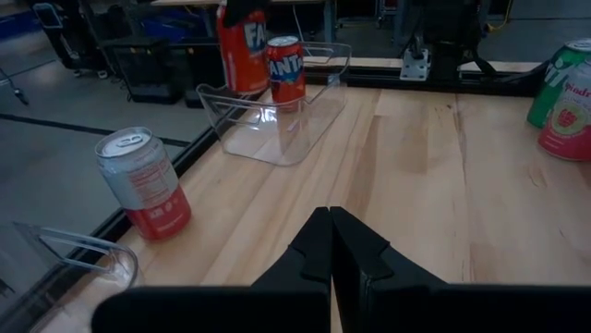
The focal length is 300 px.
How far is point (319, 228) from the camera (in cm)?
8.5
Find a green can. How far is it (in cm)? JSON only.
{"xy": [573, 52], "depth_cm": 38.3}
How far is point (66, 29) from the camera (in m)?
3.125
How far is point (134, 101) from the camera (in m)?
2.797
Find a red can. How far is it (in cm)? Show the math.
Position in the image: (243, 44)
Endpoints: (220, 48), (265, 45)
Size in pixels = √((265 − 220)² + (48 − 45)²) = 45 px
Real size ≈ 6.0 cm
Depth = focal length × real size / size in pixels = 300 × 6.0 / 45 = 40.0 cm
